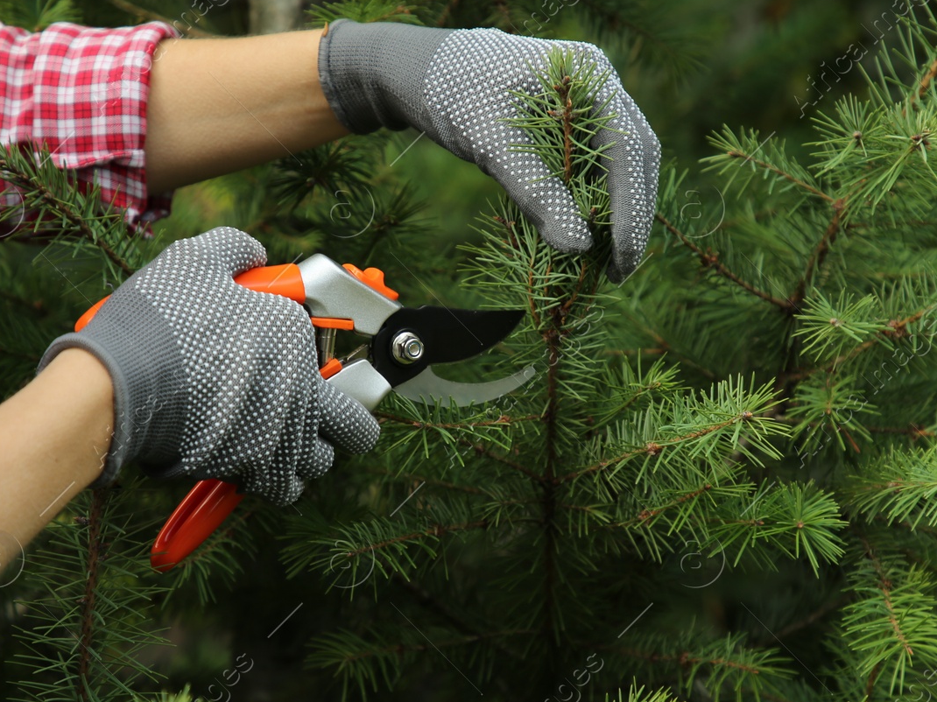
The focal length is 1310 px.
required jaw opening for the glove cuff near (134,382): 7.5 cm
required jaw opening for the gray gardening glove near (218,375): 11.7 cm
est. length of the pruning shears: 20.9 cm
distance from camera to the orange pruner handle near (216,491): 63.4 cm
